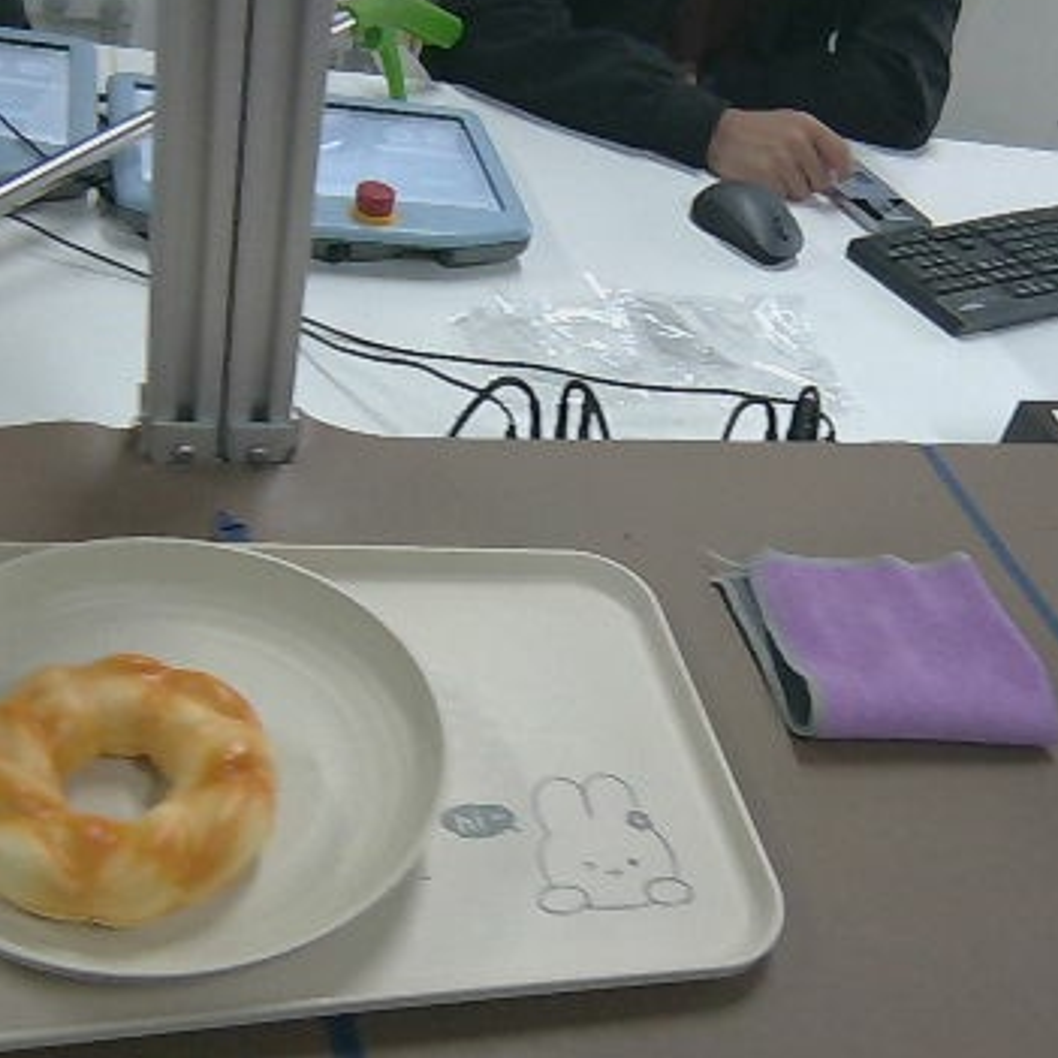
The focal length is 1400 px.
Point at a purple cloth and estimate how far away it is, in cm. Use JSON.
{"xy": [875, 646], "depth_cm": 64.0}
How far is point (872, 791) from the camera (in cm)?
58.9
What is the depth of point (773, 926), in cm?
50.9
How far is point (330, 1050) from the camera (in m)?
0.44
